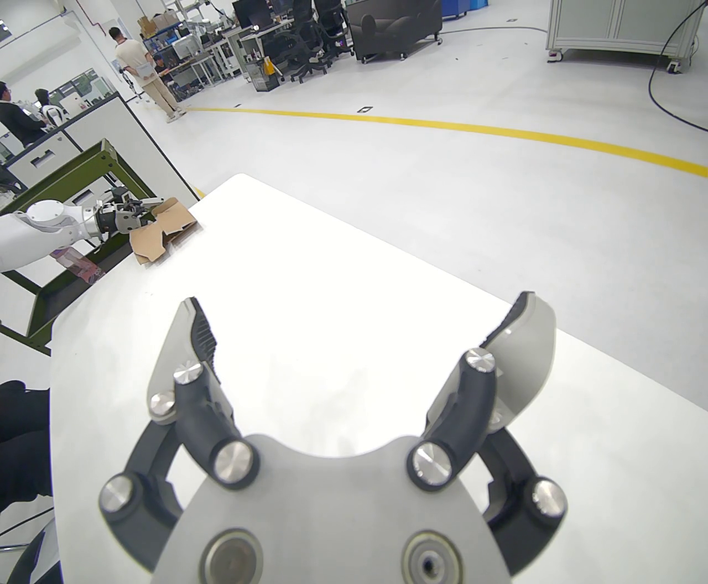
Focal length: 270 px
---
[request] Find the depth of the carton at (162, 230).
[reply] approx. 0.58 m
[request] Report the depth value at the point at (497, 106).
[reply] approx. 1.82 m
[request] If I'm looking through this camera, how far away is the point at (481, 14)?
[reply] approx. 3.71 m
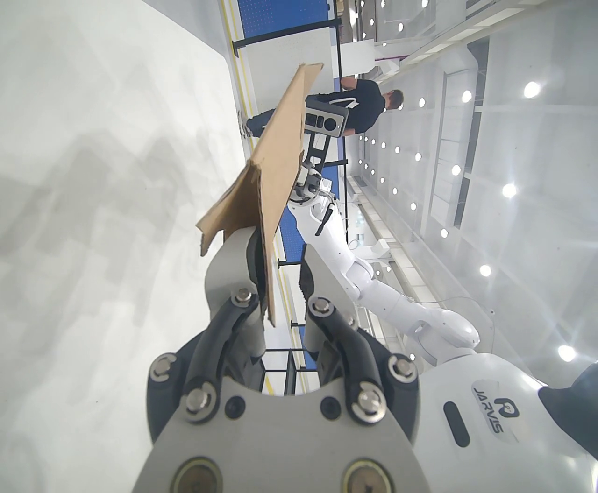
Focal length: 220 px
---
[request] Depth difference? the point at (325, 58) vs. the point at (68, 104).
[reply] approx. 2.25 m
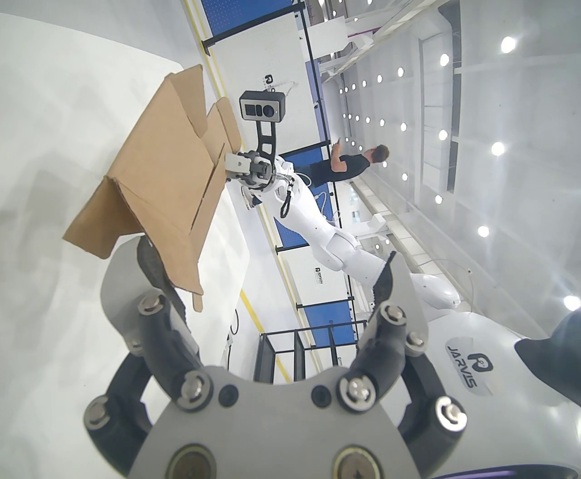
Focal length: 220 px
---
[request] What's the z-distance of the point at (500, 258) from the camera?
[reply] approx. 3.33 m
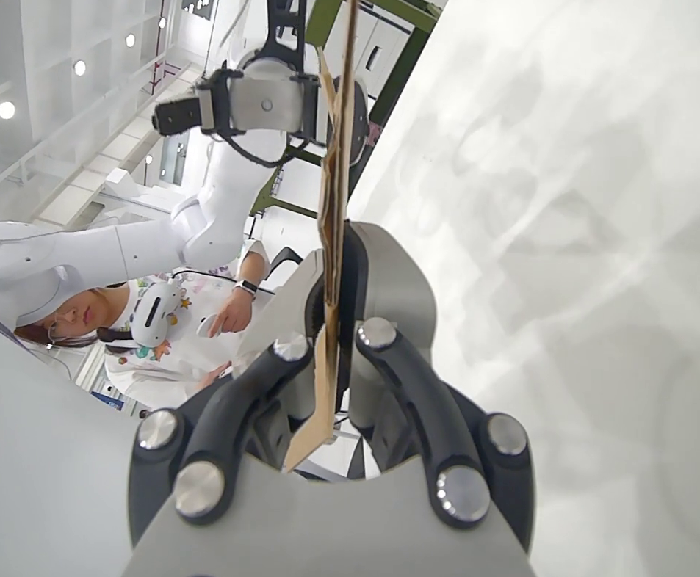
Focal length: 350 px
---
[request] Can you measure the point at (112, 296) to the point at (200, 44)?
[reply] approx. 6.61 m
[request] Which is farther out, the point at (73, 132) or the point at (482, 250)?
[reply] the point at (73, 132)
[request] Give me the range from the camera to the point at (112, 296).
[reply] approx. 0.86 m
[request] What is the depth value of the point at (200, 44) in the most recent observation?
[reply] approx. 5.46 m
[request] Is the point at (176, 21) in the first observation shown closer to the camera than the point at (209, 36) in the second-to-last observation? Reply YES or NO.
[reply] NO
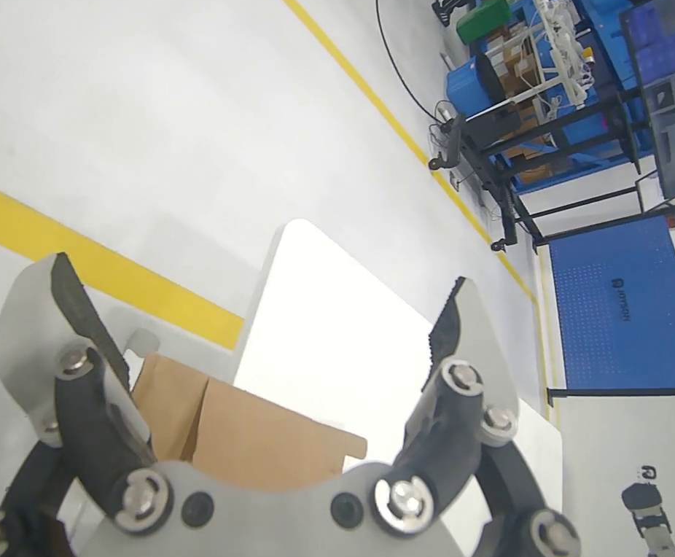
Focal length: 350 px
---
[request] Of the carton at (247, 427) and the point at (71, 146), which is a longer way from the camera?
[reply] the point at (71, 146)
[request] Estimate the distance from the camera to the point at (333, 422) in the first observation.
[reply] approx. 0.27 m
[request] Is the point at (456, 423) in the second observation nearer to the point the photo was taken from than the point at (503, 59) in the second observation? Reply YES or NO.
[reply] YES
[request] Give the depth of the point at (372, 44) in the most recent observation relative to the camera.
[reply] approx. 2.05 m
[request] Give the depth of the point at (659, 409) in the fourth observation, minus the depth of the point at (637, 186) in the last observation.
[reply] -2.52 m
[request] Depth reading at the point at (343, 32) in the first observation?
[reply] approx. 3.37 m
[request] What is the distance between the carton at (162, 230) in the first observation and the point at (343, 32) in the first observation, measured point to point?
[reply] approx. 4.21 m
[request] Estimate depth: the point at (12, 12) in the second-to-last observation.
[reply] approx. 3.10 m
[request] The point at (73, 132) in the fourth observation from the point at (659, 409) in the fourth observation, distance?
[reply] approx. 6.67 m
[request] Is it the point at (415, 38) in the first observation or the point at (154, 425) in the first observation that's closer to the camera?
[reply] the point at (154, 425) in the first observation
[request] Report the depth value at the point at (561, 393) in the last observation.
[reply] approx. 3.21 m
